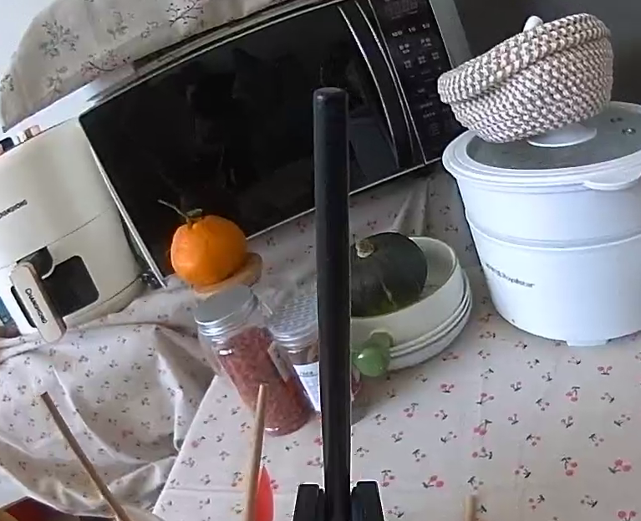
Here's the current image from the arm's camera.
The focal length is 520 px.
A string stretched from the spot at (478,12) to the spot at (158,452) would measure 35.4 in.
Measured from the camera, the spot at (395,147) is 25.3 in away.
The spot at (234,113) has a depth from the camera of 23.3 in.
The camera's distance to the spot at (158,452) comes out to 28.5 in.
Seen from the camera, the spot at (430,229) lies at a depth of 28.7 in.
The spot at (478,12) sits 31.5 in from the camera.
